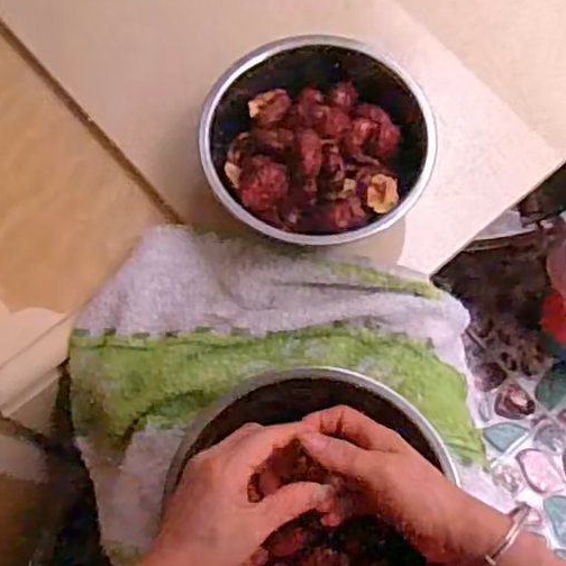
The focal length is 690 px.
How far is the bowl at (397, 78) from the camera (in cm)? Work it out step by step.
Edge pixels: (196, 143), (437, 143)
Actual span ~ 17.7 cm
Span in pixels = 437 - 196 = 241 px
Distance from the camera = focal length * actual span / span in pixels = 690 * 17.7 / 241 = 50.7 cm
